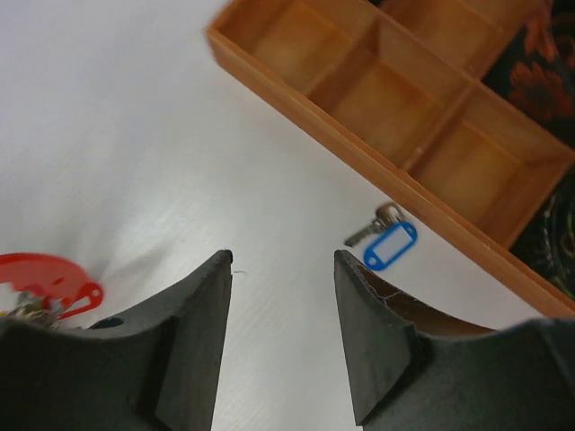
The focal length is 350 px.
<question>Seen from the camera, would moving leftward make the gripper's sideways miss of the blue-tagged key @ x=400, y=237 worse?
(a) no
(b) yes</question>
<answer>(b)</answer>
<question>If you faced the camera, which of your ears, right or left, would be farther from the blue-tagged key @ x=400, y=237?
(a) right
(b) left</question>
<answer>(a)</answer>
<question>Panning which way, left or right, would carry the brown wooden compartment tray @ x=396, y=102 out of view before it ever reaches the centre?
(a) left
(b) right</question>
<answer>(a)</answer>
